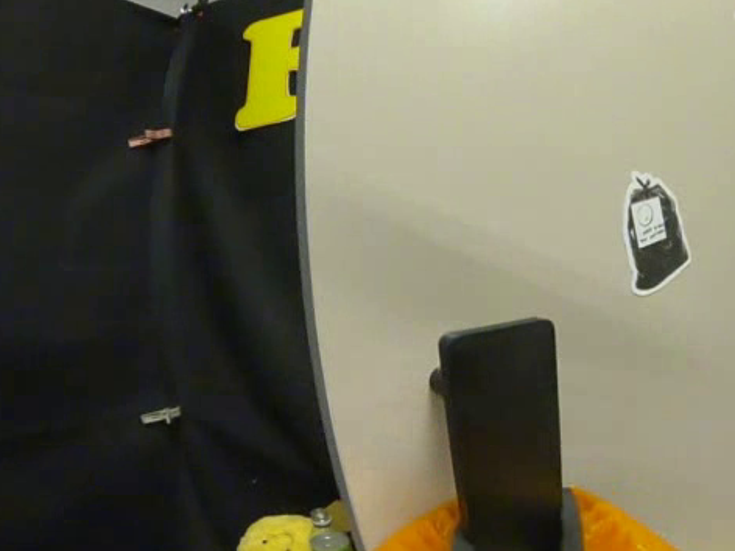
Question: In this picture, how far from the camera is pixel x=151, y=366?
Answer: I'd estimate 39.2 inches.

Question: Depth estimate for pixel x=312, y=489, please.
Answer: That's 38.9 inches.

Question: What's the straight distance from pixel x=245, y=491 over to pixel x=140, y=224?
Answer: Around 25.8 inches, point to point.

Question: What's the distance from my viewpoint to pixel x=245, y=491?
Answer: Around 38.3 inches.

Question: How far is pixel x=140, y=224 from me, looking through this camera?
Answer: Roughly 40.0 inches.

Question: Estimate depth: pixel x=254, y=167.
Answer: 39.1 inches, roughly.

